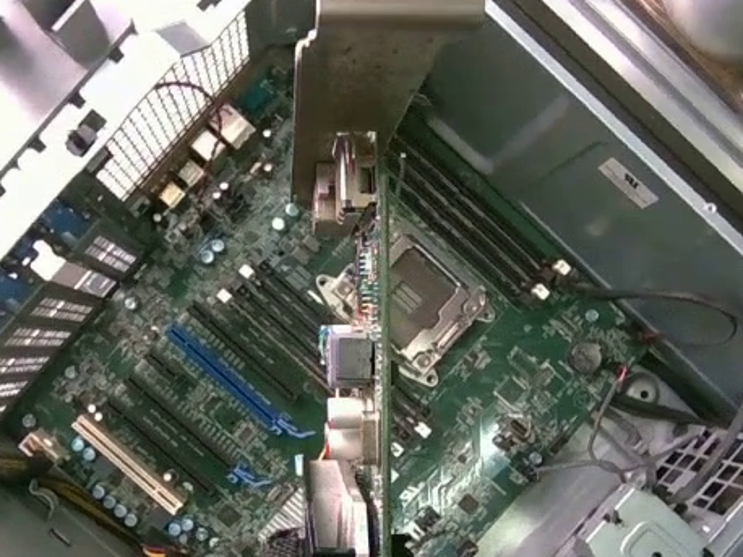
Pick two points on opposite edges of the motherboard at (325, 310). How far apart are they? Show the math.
Actual size ≈ 32.2 cm
Endpoints: (126, 532), (460, 161)
Apparent size = √((460 − 126)² + (532 − 161)²) = 499 px
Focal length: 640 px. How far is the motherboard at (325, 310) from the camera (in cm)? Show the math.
Distance from the camera = focal length × actual size / apparent size = 640 × 32.2 / 499 = 41.3 cm
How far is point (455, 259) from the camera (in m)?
0.414
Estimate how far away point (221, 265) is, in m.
0.409
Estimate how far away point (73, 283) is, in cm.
33.7
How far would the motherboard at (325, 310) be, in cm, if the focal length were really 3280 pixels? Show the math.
Distance from the camera = focal length × actual size / apparent size = 3280 × 32.2 / 499 = 211.7 cm
